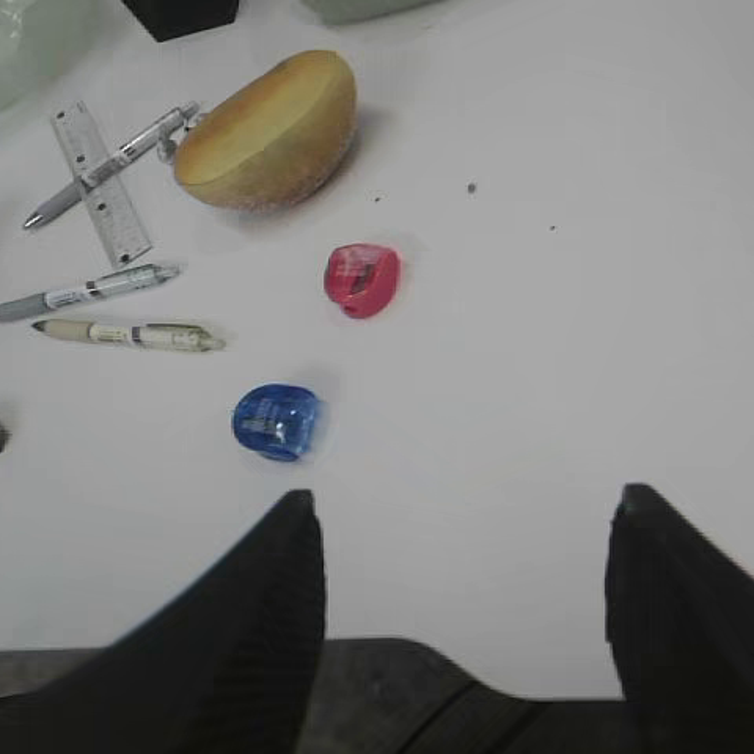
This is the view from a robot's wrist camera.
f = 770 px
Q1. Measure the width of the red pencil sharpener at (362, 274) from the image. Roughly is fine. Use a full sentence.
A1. To fit around the red pencil sharpener at (362, 274), the fingers should spread 4 centimeters.

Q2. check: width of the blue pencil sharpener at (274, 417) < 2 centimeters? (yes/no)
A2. no

